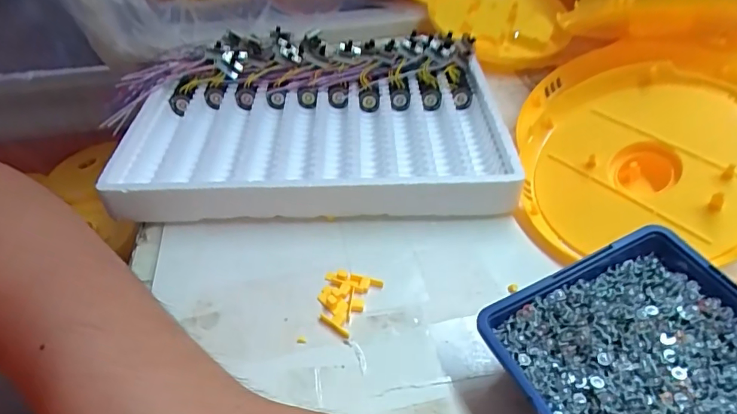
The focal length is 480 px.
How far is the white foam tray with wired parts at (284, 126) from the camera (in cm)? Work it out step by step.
Opposite edges: (97, 179), (521, 168)
Actual span: about 41.7 cm
Span in pixels = sqrt((521 - 97)^2 + (179 - 168)^2) = 424 px
Distance = focal length * actual span / span in pixels = 480 * 41.7 / 424 = 47.2 cm
